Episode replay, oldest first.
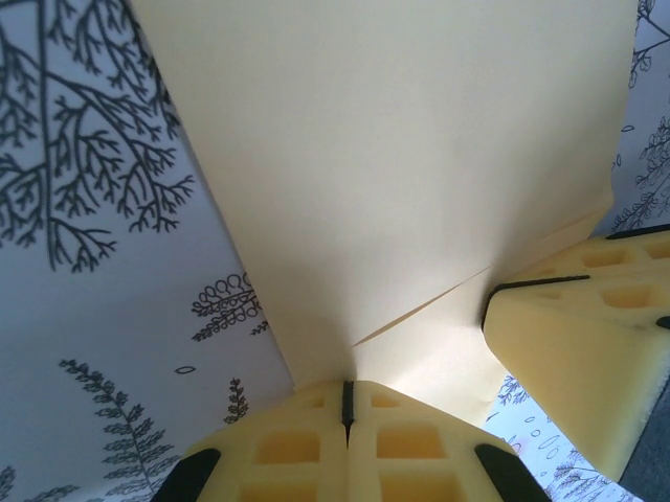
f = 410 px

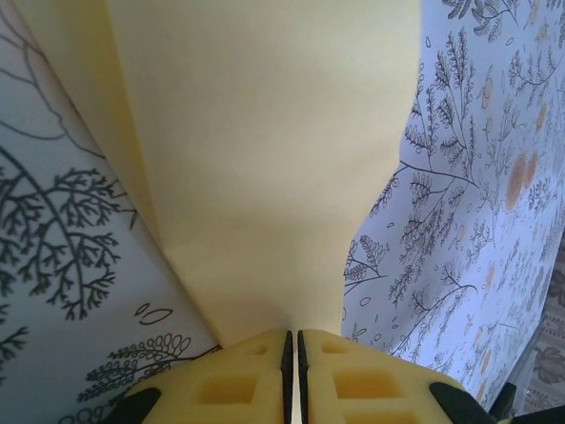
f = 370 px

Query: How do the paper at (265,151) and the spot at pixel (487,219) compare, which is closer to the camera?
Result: paper at (265,151)
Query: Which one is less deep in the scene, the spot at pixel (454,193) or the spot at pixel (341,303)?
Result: spot at pixel (341,303)
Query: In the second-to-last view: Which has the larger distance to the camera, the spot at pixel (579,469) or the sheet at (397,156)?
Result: spot at pixel (579,469)
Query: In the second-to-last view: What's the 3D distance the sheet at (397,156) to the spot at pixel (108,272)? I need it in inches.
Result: 2
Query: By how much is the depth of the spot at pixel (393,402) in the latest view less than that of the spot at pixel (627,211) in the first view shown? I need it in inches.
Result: 2
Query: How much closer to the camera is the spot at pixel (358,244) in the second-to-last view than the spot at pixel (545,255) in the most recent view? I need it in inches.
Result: 14
